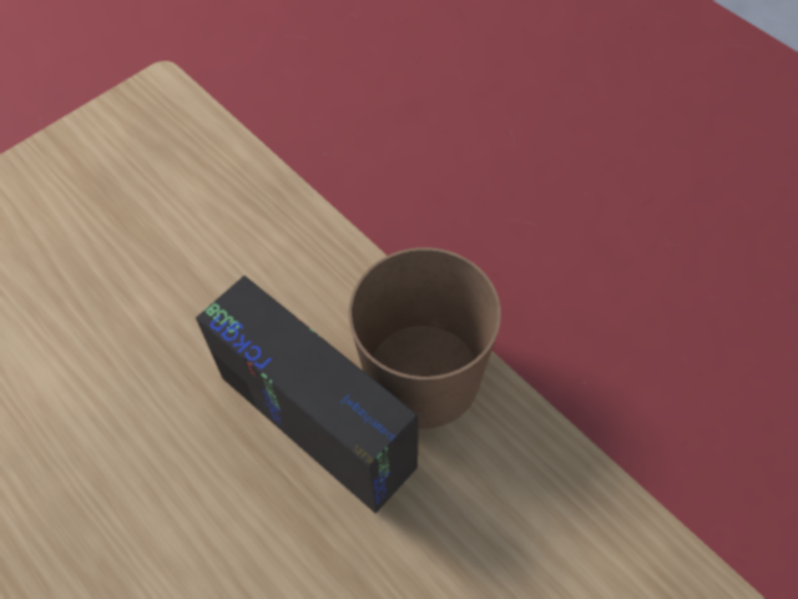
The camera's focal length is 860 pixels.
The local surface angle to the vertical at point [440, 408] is 4 degrees.
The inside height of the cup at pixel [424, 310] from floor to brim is 6.7cm.
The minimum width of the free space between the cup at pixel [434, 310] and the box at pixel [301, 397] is 0.6cm.
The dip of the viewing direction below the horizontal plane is 59 degrees.
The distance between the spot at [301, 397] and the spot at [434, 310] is 10.8cm.
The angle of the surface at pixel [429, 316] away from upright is 4 degrees.
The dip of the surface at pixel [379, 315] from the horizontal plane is 86 degrees.
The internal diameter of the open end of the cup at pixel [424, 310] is 6.9cm.
